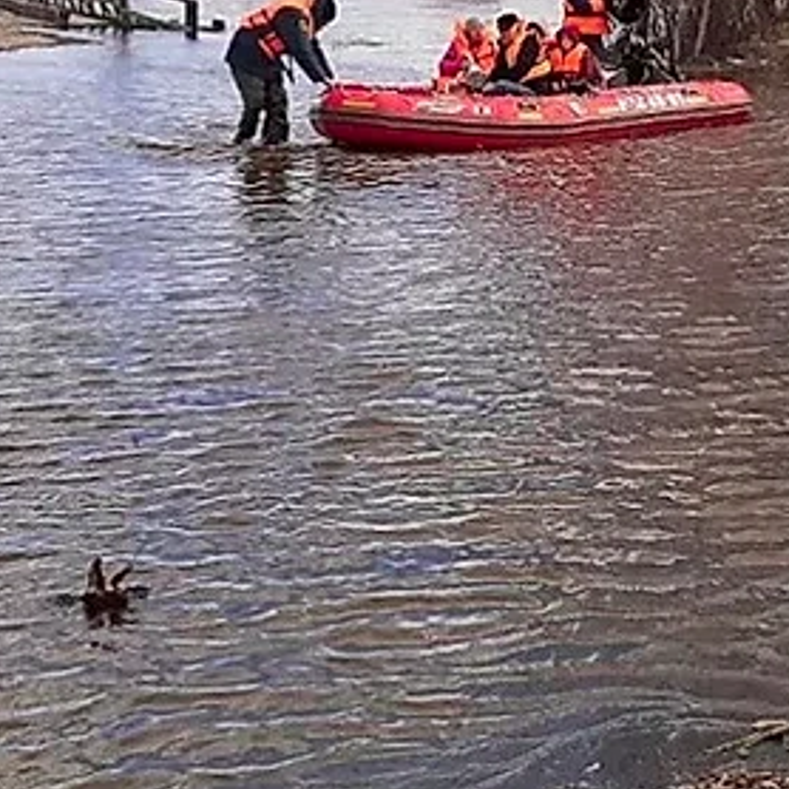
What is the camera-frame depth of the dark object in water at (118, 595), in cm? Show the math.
Edges: (78, 596), (147, 596)
Real span across the line of sight ≈ 19.9 cm
Span in the image = 147 - 78 = 69 px
Focal length ≈ 2040 px
Depth = focal length · real span / span in the image = 2040 · 19.9 / 69 = 588.3 cm
